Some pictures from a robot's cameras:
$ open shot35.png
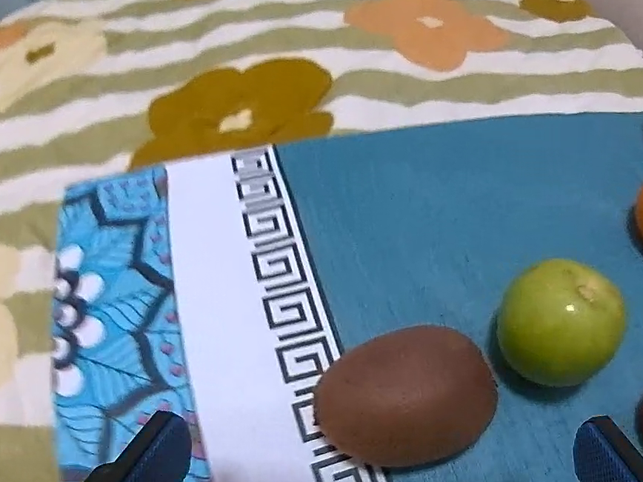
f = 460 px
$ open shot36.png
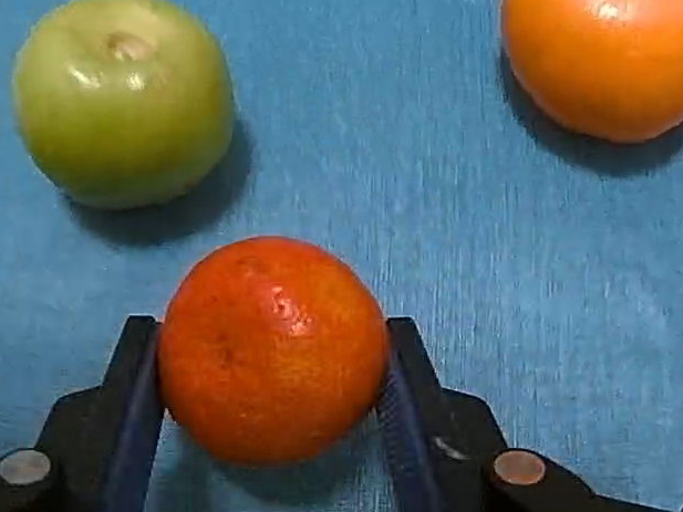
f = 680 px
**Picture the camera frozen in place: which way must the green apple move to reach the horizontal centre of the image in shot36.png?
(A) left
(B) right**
B

